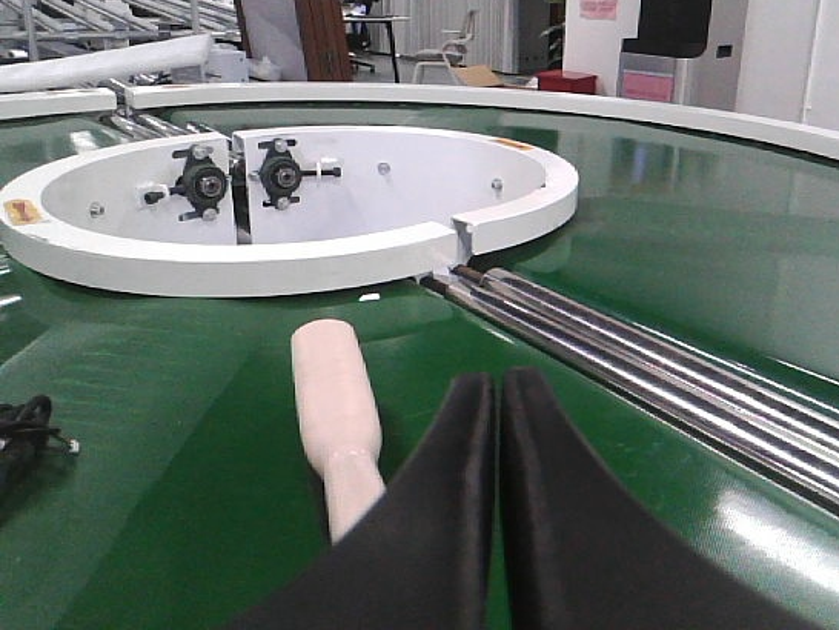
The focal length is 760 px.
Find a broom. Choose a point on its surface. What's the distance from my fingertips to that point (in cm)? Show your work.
Where the fingertips would meet: pixel (494, 423), depth ≈ 12.0 cm
Broom: pixel (340, 407), depth ≈ 37.2 cm
Forward = object depth − fingertip depth = 37.2 − 12.0 = 25.2 cm
Right of the fingertips ≈ -7.5 cm
Down from the fingertips ≈ 5.5 cm
Distance = √(forward² + right² + down²) = √(25.2² + (-7.5)² + 5.5²) = 26.9 cm
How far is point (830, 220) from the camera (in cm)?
90.4
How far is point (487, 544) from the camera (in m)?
0.097
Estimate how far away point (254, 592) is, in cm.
33.7
